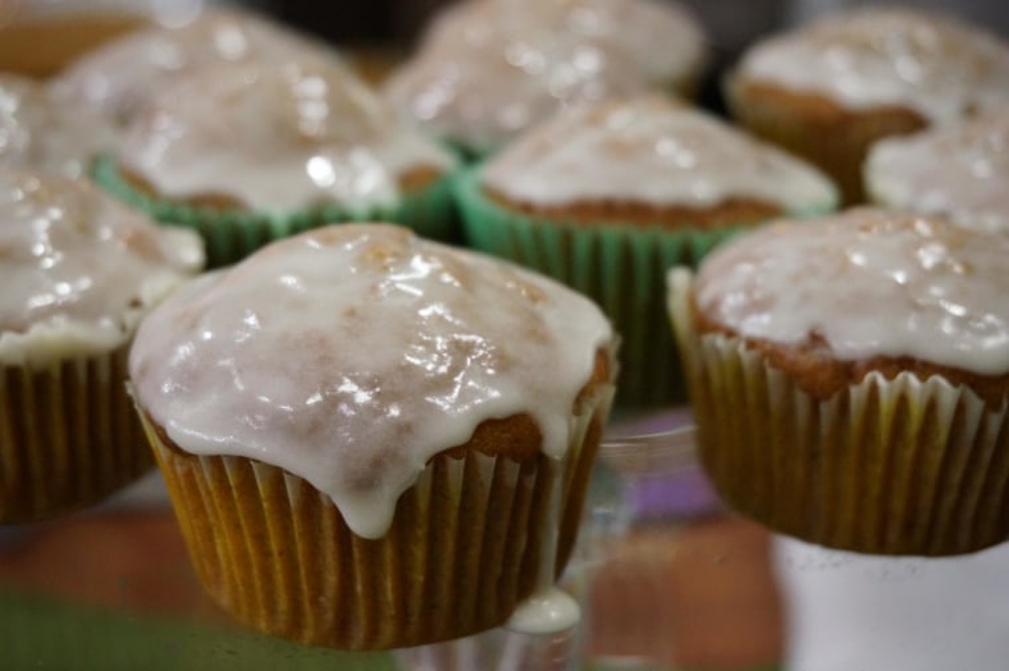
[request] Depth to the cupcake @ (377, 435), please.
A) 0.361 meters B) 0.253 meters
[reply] B
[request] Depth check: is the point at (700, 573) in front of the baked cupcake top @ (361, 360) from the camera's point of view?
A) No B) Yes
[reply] A
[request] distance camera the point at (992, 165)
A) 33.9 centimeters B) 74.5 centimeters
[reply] A
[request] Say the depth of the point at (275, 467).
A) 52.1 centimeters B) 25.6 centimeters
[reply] B
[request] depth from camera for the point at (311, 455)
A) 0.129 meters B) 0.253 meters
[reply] B
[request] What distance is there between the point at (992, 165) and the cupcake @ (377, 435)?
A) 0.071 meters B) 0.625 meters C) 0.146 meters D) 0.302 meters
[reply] C
